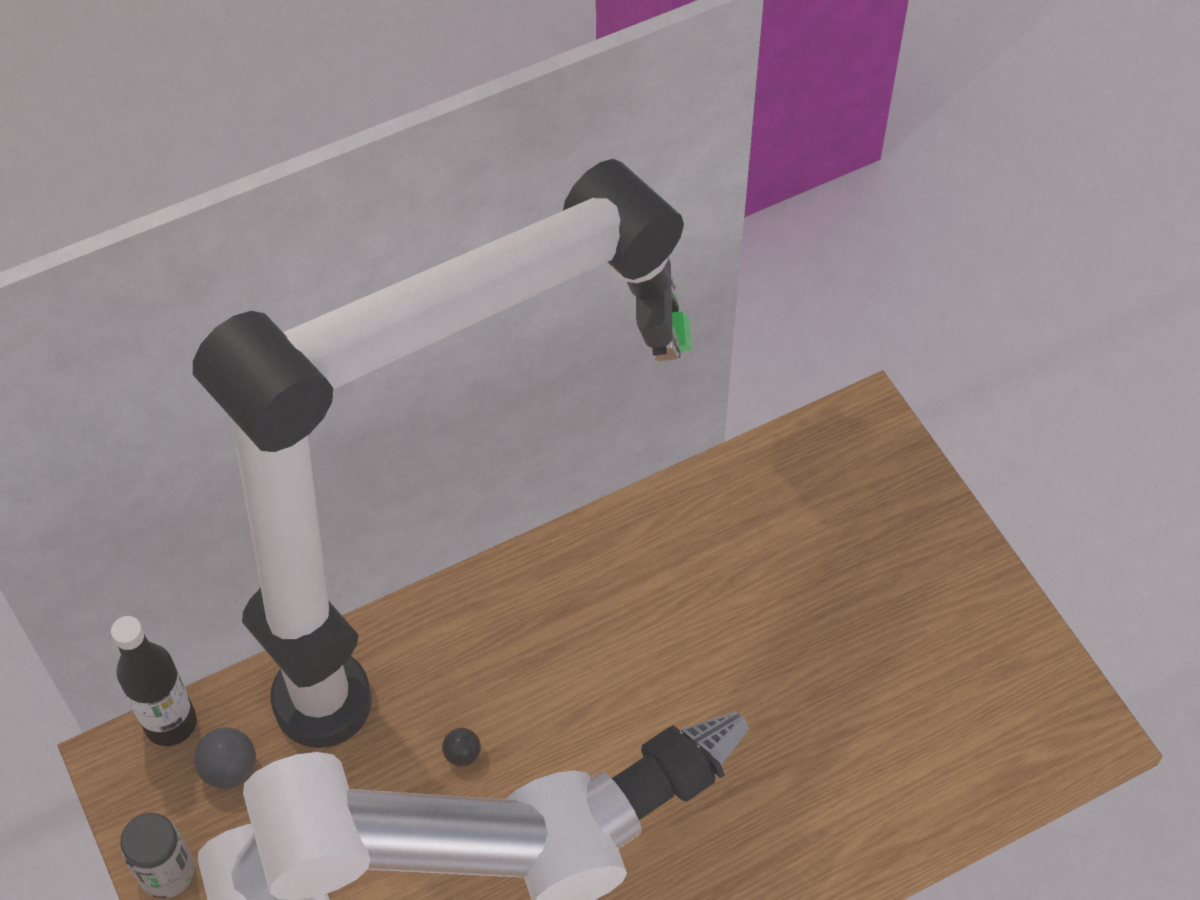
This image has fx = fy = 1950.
### Please determine how far apart the bottle seen at (152, 685) and the ball seen at (461, 747) are.
Options: 0.34m | 0.60m | 0.19m | 0.11m
0.34m

### Along the viewing direction, how far away is the jar seen at (157, 855)?
Options: 2.00m | 3.90m
2.00m

### Range to the ball seen at (461, 747)?
Options: 4.10m | 1.10m | 2.12m | 0.57m
2.12m

### camera to the bottle seen at (152, 685) longer than camera to the spot at pixel (1197, 523)?
Options: Yes | No
No

### Can you tell how far the spot at pixel (100, 387) is from the camera?
Options: 3.80m | 2.30m
2.30m

### How much distance separates the camera from the spot at pixel (358, 723)?
Options: 22.42m | 10.28m | 2.16m | 4.71m
2.16m

### how far is it the jar seen at (157, 855) to the spot at pixel (222, 787)
Options: 0.13m | 0.26m
0.13m

### Which is the more faraway one, the spot at pixel (598, 209) or the spot at pixel (333, 17)?
Options: the spot at pixel (598, 209) | the spot at pixel (333, 17)
the spot at pixel (333, 17)

